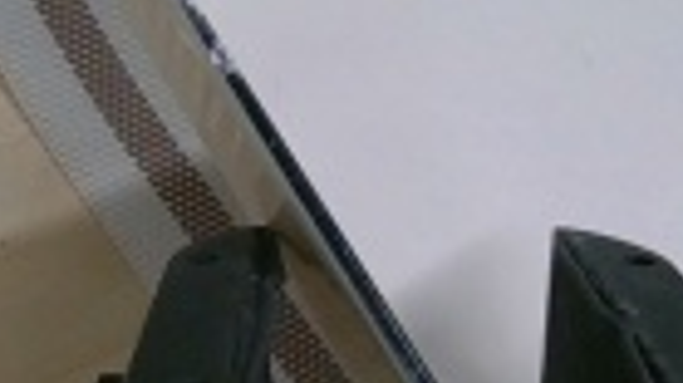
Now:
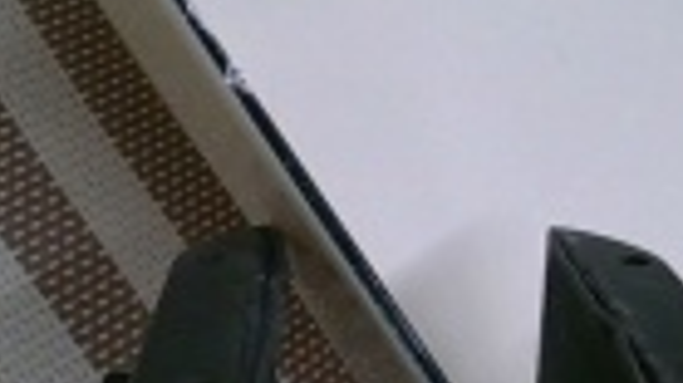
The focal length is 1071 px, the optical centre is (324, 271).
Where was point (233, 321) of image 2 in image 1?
on the gripper
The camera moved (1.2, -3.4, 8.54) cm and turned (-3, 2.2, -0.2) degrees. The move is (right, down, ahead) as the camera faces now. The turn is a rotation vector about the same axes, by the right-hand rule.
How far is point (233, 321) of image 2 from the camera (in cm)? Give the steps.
Match in image 1: it moves with the camera, so can't triangulate
Estimated depth ≈ 8.4 cm
